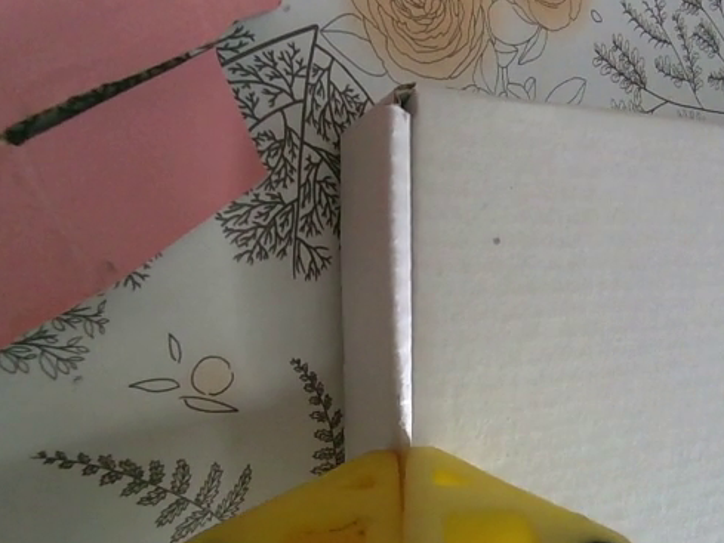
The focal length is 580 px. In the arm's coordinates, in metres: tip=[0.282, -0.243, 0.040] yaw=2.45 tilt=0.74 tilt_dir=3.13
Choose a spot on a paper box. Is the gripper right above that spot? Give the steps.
Paper box: pixel (603, 305)
Where the gripper would land: (326, 440)
Gap right in the image ≈ 0.042 m
Gap up in the image ≈ 0.027 m
Image right, in the arm's axes = (cos(yaw), sin(yaw)) = (cos(2.45), sin(2.45)) = (-0.770, 0.638)
Image up, in the arm's axes = (-sin(yaw), cos(yaw)) = (-0.638, -0.770)
Move = gap right × image right + gap up × image up = 0.042 × (-0.770, 0.638) + 0.027 × (-0.638, -0.770) = (-0.050, 0.006) m
Target = tip + move = (0.282, -0.243) + (-0.050, 0.006) = (0.232, -0.237) m
Distance to move = √((-0.050)² + 0.006²) = 0.050 m
Lined up (within 0.02 m)? 0.050 ≥ 0.02, so no
